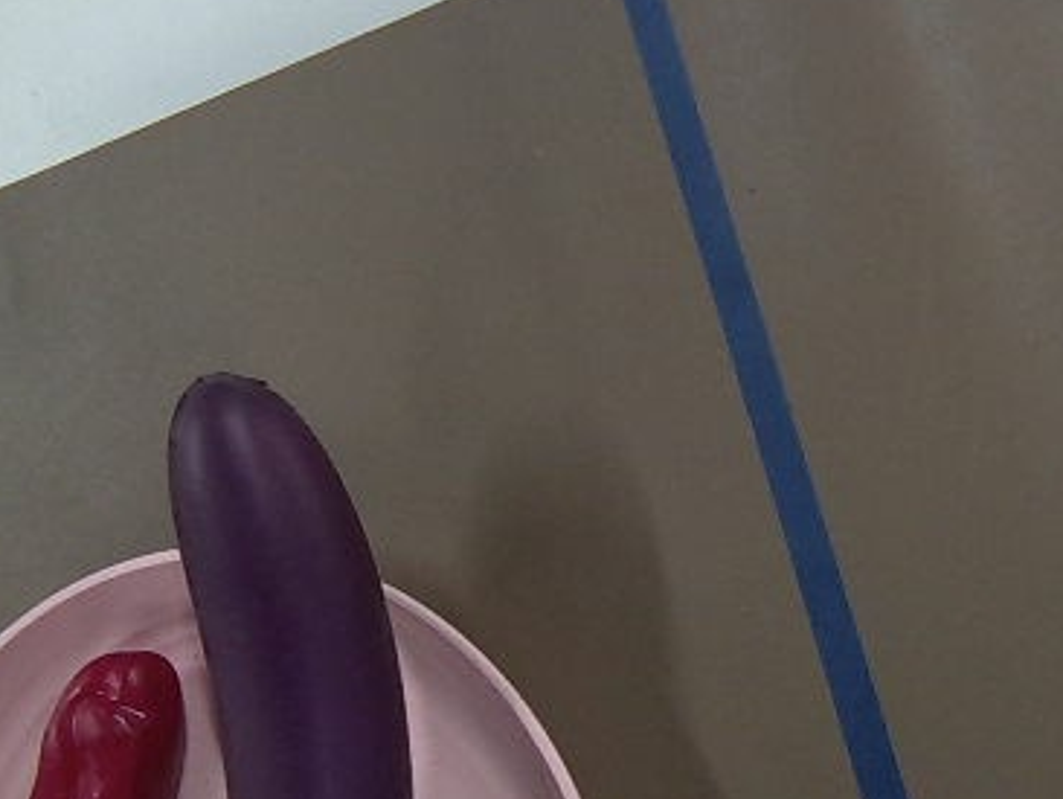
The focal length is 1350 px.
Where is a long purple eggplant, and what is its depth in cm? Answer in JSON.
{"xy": [271, 541], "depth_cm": 27.5}
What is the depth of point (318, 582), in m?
0.28
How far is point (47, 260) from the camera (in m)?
0.38
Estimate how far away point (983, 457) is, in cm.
31.0
